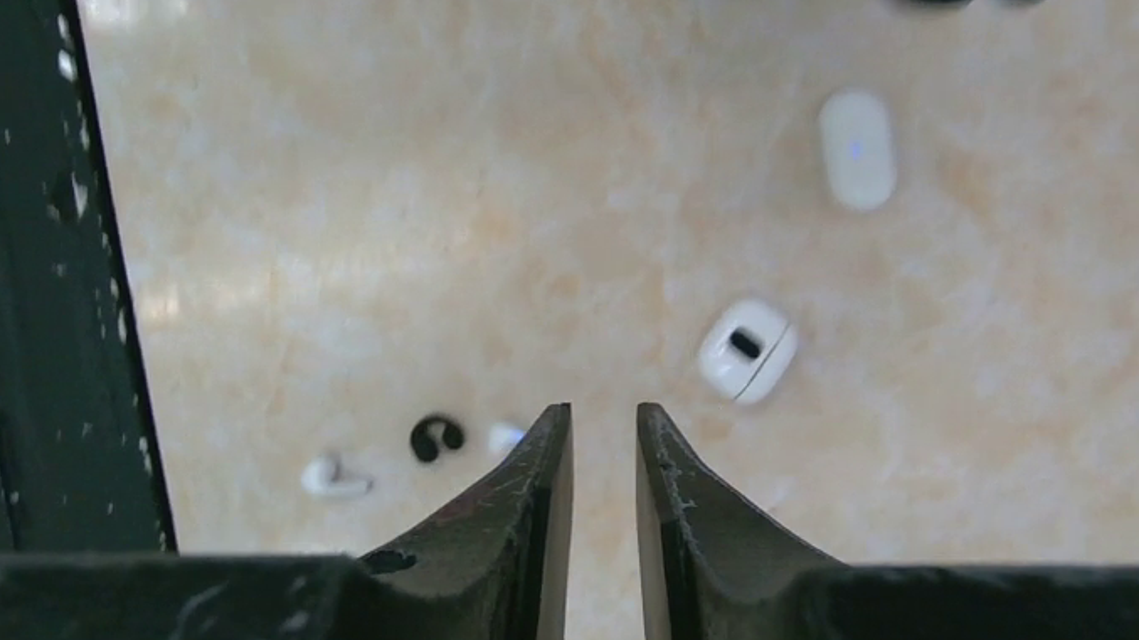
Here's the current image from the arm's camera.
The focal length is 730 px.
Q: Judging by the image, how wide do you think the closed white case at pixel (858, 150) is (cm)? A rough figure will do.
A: Around 4 centimetres, I'd say.
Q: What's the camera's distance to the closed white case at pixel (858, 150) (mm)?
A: I'd say 391 millimetres.
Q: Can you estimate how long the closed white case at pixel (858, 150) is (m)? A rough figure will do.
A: It measures roughly 0.07 metres.
